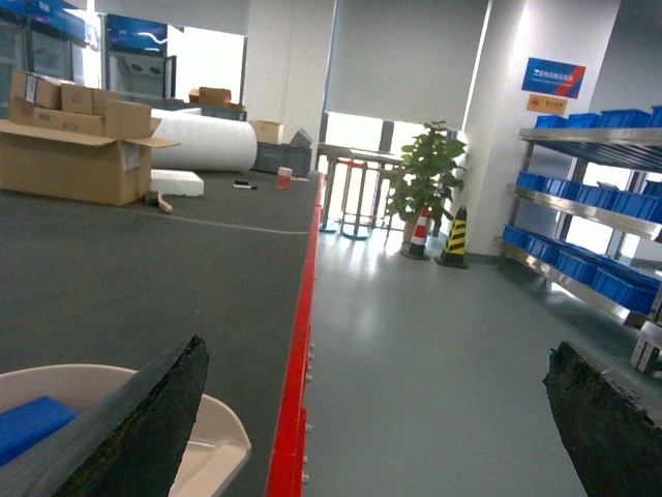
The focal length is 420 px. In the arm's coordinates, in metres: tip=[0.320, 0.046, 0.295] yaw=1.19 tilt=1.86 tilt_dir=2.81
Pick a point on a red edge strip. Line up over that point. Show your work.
Red edge strip: at (286, 470)
Where the gripper would land: below the image
Gap right in the image ≈ -0.023 m
Gap up in the image ≈ 0.191 m
Image right, in the arm's axes = (cos(yaw), sin(yaw)) = (cos(1.19), sin(1.19)) = (0.372, 0.928)
Image up, in the arm's axes = (-sin(yaw), cos(yaw)) = (-0.928, 0.372)
Move = gap right × image right + gap up × image up = -0.023 × (0.372, 0.928) + 0.191 × (-0.928, 0.372) = (-0.186, 0.050) m
Goal = tip + move = (0.320, 0.046) + (-0.186, 0.050) = (0.134, 0.096) m
Distance to move = √((-0.186)² + 0.050²) = 0.193 m
Lined up already (within 0.02 m)? 0.193 ≥ 0.02, so no
